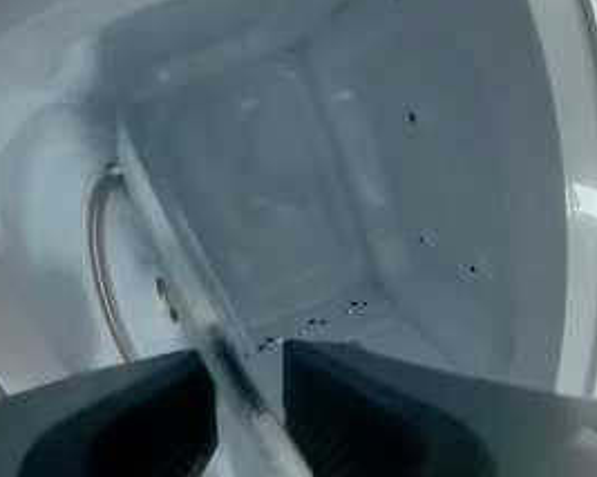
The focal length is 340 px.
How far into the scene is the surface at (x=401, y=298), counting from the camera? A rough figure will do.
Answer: 34 cm.
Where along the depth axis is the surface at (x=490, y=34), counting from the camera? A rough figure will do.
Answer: 10 cm.
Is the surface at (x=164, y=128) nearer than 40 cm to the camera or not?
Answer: Yes.
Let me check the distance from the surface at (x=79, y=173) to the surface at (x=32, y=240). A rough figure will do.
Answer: 7 cm.
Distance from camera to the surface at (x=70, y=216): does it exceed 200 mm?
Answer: No.
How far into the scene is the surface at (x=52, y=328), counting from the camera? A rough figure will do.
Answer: 9 cm.
